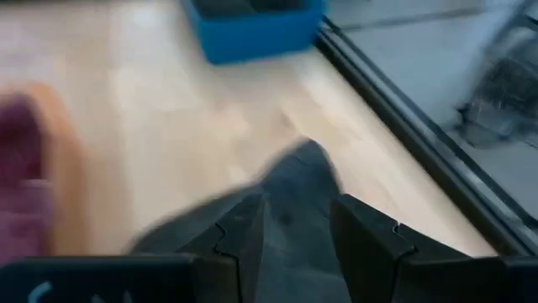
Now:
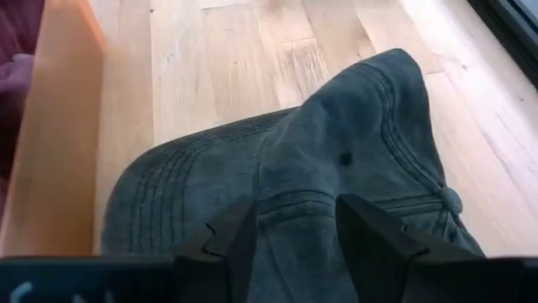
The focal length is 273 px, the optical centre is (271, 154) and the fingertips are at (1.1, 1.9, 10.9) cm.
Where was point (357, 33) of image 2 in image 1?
[282, 120]
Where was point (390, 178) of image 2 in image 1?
[317, 227]
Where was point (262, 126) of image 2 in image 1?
[227, 197]
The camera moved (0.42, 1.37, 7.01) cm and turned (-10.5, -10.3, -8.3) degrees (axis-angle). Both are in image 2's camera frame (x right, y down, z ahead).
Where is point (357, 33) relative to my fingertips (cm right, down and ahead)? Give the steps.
Same point in image 1: (282, 120)
Lens distortion: small
Corrected for the turn = (282, 120) rotated by (10.5, 10.3, 8.3) degrees = (343, 72)
Disparity in y = 72 - 33 = 39 px
Pixels from centre = 72 - 154 = -82 px
Depth = (focal length * move down - pixels from centre * move ahead) / disparity = (273 * 1.37 - (-82) * 7.01) / 39 = (374.01 - (-574.82)) / 39 = 948.83 / 39 = 24.3 cm
Right of the camera = (x - centre x) * depth / focal length = (357 - 271) * 24.3 / 273 = 7.7 cm
Down from the camera = (y - centre y) * depth / focal length = (33 - 154) * 24.3 / 273 = -10.8 cm
Offset = (right, down, depth) - fingertips = (7.7, -10.8, 24.3) - (1.1, 1.9, 10.9) = (6.6, -12.7, 13.4) cm
Would the fingertips close on that exact spot? no
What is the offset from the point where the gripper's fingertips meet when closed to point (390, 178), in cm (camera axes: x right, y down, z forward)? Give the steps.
Same point in image 1: (317, 227)
Lens distortion: small
Corrected for the turn = (317, 227) rotated by (10.5, 10.3, 8.3) degrees = (359, 187)
Disparity in x = 359 - 390 = -31 px
Pixels from centre = 359 - 271 = 88 px
Depth = (focal length * move right - pixels from centre * move ahead) / disparity = (273 * 0.42 - 88 * 7.01) / (-31) = (114.66 - 616.88) / (-31) = -502.22 / (-31) = 16.2 cm
Right of the camera = (x - centre x) * depth / focal length = (390 - 271) * 16.2 / 273 = 7.1 cm
Down from the camera = (y - centre y) * depth / focal length = (178 - 154) * 16.2 / 273 = 1.4 cm
Offset = (right, down, depth) - fingertips = (7.1, 1.4, 16.2) - (1.1, 1.9, 10.9) = (6.0, -0.5, 5.3) cm
Would the fingertips close on that exact spot? no
